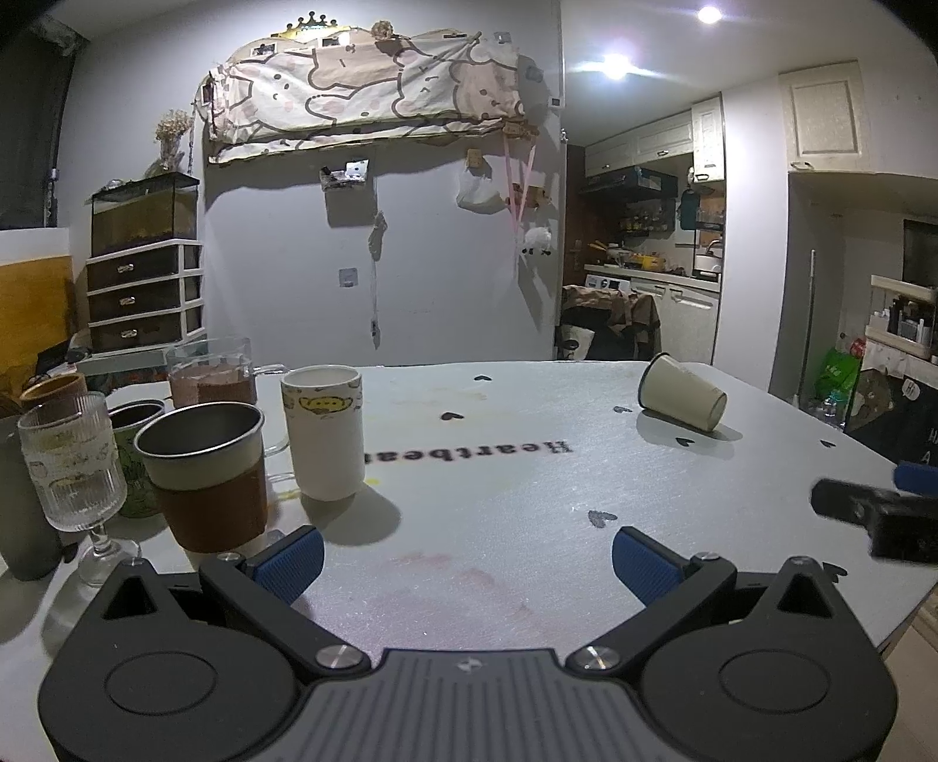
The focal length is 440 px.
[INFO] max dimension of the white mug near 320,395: 11.3 cm.
